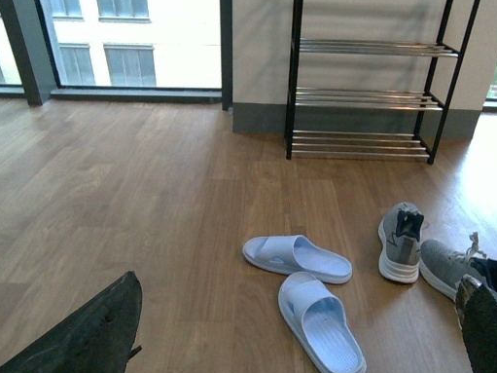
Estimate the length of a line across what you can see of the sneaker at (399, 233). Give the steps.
Physical size ≈ 17.2 cm
Edge pixels: (395, 281), (403, 202)
Size in pixels = sqrt((403 - 395)^2 + (281 - 202)^2) = 79 px
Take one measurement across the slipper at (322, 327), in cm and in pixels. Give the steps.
Physical size ≈ 10.0 cm
Edge pixels: (300, 343), (345, 313)
Size in pixels = sqrt((345 - 300)^2 + (343 - 313)^2) = 54 px
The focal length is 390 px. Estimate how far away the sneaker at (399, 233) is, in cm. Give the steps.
Distance = focal length * physical size / size in pixels = 390 * 17.2 / 79 = 84.9 cm
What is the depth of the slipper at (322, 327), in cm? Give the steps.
Distance = focal length * physical size / size in pixels = 390 * 10.0 / 54 = 72.2 cm
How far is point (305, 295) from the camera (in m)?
0.713
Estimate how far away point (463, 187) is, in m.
1.172
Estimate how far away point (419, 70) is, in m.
1.363
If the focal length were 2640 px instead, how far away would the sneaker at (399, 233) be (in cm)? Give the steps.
Distance = focal length * physical size / size in pixels = 2640 * 17.2 / 79 = 574.8 cm
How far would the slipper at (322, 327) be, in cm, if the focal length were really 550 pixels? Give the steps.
Distance = focal length * physical size / size in pixels = 550 * 10.0 / 54 = 101.9 cm
